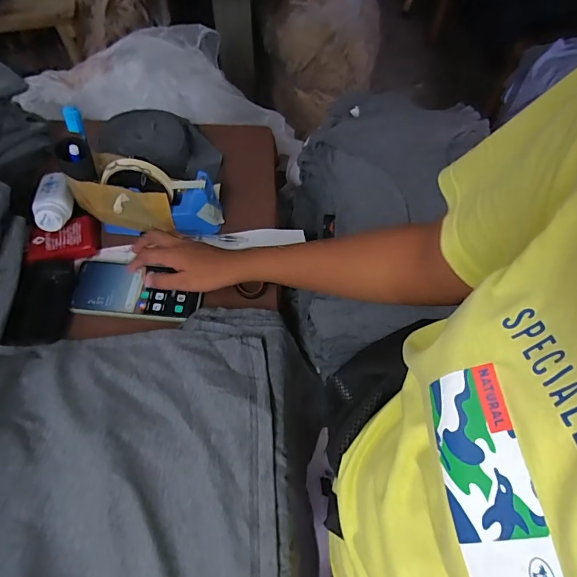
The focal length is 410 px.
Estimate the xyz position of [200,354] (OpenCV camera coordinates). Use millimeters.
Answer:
(-104, 79, 479)

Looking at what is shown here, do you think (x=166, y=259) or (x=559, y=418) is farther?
(x=166, y=259)

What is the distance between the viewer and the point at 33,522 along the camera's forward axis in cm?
38.5

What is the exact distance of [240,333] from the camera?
50.3cm

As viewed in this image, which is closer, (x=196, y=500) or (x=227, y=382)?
(x=196, y=500)

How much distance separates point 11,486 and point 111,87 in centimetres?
65.6

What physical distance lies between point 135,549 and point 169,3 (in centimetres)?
147.5

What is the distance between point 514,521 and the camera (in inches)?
6.58

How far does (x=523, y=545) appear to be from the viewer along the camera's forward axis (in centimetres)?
16.1

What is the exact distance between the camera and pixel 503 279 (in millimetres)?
221

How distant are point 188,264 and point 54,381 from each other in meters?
0.196

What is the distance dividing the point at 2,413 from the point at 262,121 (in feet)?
2.282

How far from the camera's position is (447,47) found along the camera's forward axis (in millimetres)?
1753

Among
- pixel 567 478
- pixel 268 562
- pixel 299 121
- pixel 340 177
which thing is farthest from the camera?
pixel 299 121

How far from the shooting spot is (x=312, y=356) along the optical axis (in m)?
0.602

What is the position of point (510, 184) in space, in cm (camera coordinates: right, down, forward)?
(14.1, -6.6, 26.2)

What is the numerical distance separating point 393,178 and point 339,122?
0.502ft

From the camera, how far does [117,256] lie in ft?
1.864

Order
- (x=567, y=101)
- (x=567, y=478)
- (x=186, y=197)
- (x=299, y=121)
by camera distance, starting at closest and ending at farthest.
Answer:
1. (x=567, y=478)
2. (x=567, y=101)
3. (x=186, y=197)
4. (x=299, y=121)

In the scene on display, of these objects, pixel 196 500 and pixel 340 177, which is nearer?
pixel 196 500

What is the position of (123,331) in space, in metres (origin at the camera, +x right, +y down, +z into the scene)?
(-0.210, 0.055, 0.520)

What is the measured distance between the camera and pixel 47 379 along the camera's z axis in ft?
1.484

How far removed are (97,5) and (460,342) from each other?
1880 mm
